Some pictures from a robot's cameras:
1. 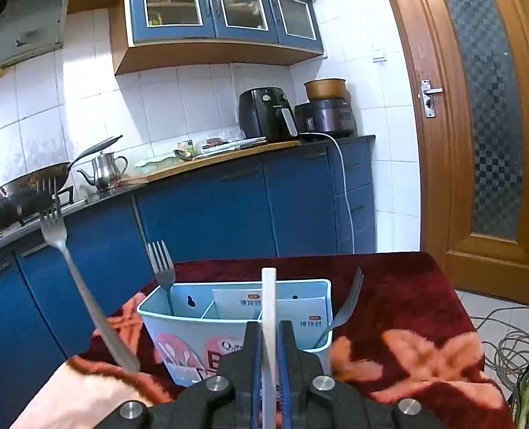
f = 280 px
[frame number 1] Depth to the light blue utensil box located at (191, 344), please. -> 9 inches
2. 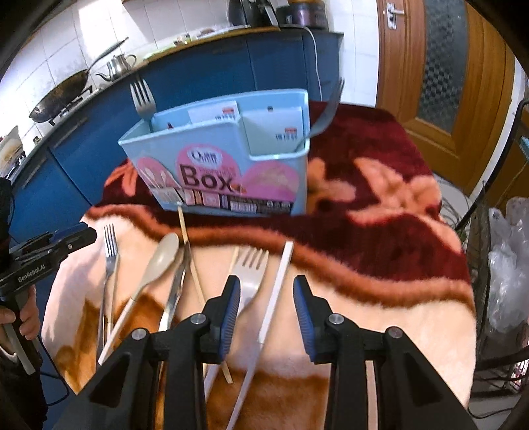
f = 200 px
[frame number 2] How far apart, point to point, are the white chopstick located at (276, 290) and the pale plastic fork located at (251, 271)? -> 1 inch
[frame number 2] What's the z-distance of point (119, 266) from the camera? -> 8 inches
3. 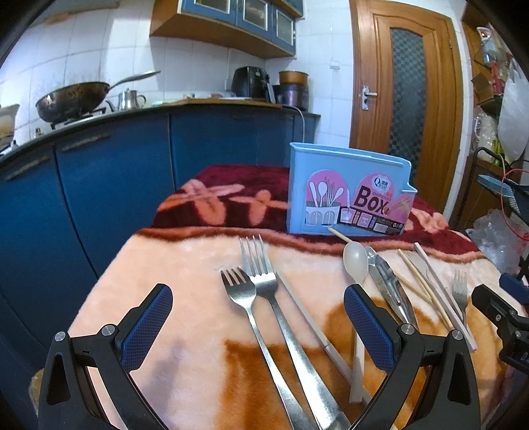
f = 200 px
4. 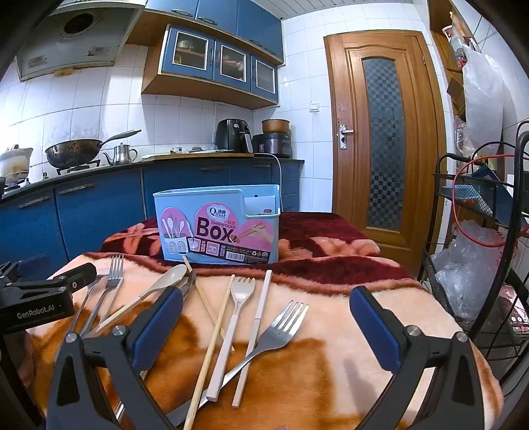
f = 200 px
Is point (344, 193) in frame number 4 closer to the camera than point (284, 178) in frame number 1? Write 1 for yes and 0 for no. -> 0
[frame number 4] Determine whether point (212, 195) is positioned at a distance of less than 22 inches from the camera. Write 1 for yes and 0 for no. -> 1
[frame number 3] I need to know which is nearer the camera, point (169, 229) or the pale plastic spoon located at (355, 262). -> the pale plastic spoon located at (355, 262)
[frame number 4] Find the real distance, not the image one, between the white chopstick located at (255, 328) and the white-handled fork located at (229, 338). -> 1 inch
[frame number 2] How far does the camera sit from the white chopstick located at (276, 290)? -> 6 inches
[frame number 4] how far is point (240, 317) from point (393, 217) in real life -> 55 inches
